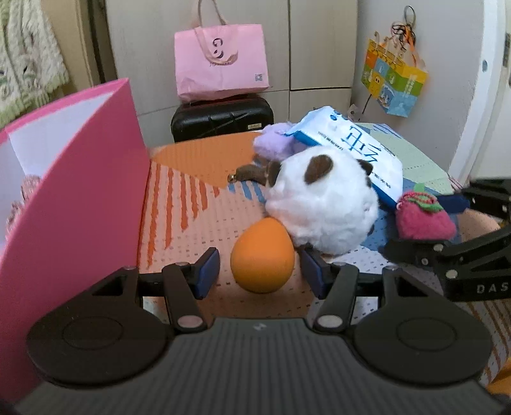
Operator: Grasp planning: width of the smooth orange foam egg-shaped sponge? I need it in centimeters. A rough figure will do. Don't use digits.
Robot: Four centimetres
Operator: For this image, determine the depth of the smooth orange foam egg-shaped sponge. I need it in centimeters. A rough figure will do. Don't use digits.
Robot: Thirteen centimetres
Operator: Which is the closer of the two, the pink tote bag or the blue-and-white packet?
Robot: The blue-and-white packet
